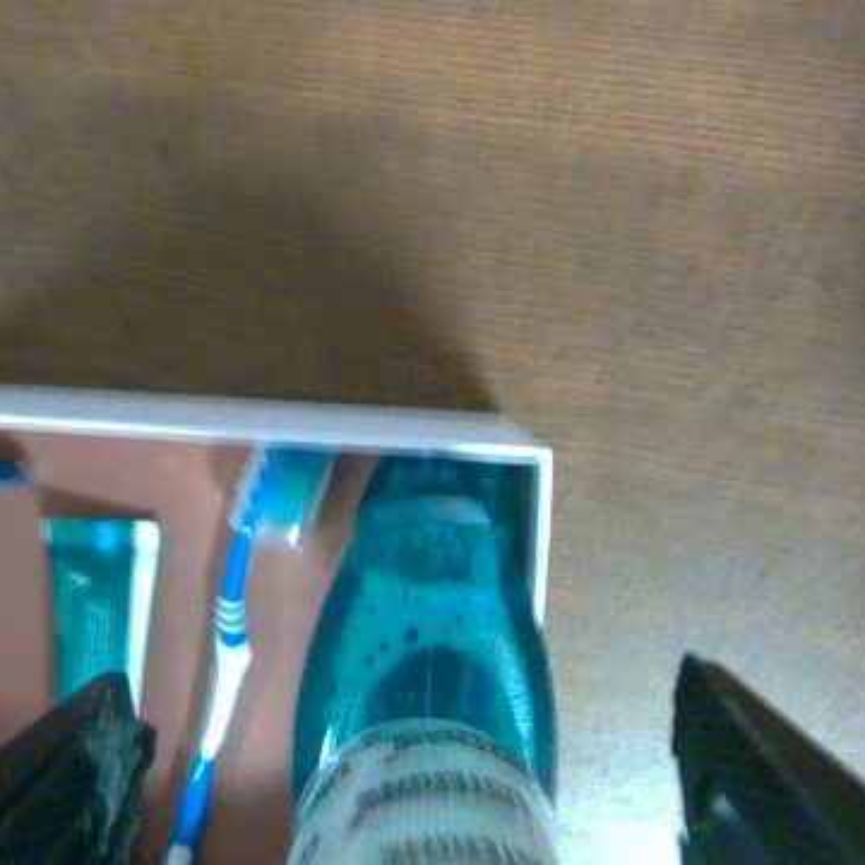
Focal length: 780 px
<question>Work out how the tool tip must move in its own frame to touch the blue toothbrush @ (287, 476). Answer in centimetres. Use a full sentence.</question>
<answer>In the end effector's frame, the offset from the fingertips to the blue toothbrush @ (287, 476) is 2.6 cm left, 3.8 cm down and 13.4 cm forward.</answer>
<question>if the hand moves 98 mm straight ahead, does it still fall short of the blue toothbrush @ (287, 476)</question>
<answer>Yes.</answer>
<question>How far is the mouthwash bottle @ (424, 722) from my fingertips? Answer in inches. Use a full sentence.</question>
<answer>Measured from the fingertips, the mouthwash bottle @ (424, 722) is 0.3 in away.</answer>
